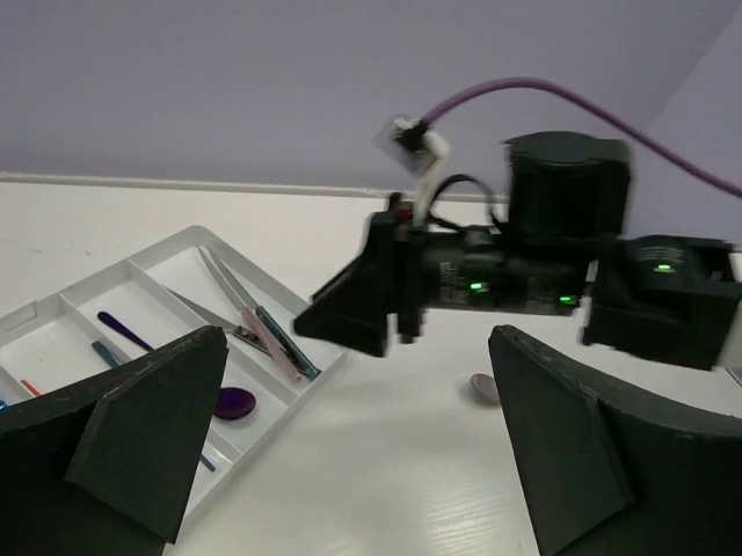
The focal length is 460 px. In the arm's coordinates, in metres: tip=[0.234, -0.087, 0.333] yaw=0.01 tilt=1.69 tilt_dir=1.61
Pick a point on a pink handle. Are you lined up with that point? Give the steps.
Pink handle: at (248, 315)
Going straight down, the gripper lands: below the picture
Offset right in the picture ~ -0.066 m
Offset up in the picture ~ 0.261 m
Picture right, in the arm's axes = (cos(yaw), sin(yaw)) = (cos(0.01), sin(0.01)) = (1.000, 0.010)
Picture up, in the arm's axes = (-sin(yaw), cos(yaw)) = (-0.010, 1.000)
Move = offset right * picture right + offset up * picture up = -0.066 * (1.000, 0.010) + 0.261 * (-0.010, 1.000) = (-0.069, 0.260) m
Goal = tip + move = (0.234, -0.087) + (-0.069, 0.260) = (0.165, 0.173) m
Length of the move = sqrt((-0.069)**2 + 0.260**2) = 0.269 m
Lined up (within 0.02 m)? 0.269 >= 0.02, so no
